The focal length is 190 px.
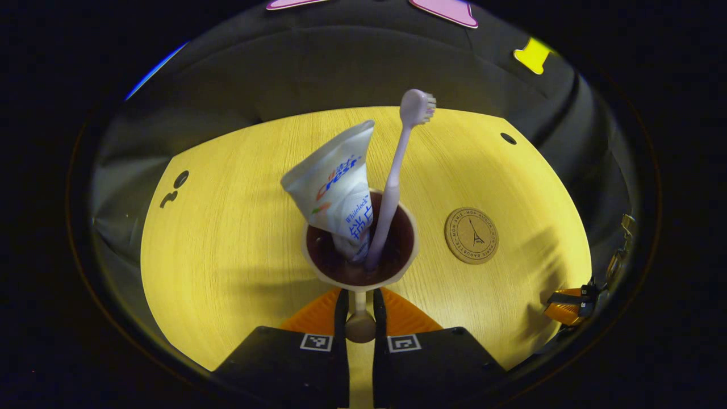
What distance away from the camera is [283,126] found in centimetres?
33.2

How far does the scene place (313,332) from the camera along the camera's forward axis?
73 millimetres

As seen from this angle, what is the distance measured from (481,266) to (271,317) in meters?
0.287

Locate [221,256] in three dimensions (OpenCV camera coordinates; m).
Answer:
(-0.207, 0.079, 0.199)

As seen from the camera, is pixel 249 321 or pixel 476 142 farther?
pixel 476 142

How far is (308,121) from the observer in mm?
340

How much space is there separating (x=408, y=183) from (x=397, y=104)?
0.849ft

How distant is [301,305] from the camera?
0.586 ft

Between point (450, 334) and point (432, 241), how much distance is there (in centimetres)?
16.8

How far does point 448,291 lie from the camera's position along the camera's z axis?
18.9 cm

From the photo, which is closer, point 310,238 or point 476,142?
point 310,238

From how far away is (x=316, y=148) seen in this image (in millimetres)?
296

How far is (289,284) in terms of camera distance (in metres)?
0.191

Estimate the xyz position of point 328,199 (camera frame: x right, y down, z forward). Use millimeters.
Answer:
(-17, -6, 88)

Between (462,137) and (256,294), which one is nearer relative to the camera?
(256,294)

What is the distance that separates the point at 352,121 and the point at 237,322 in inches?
17.75

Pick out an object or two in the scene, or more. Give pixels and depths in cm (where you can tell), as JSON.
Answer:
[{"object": "round cork coaster", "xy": [471, 234], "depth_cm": 22.5}, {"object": "white toothpaste tube", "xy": [335, 187]}, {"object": "pale pink toothbrush", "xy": [397, 165], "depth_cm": 11.0}, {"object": "beige cup", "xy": [400, 245], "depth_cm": 14.0}]

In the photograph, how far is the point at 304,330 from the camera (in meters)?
0.074
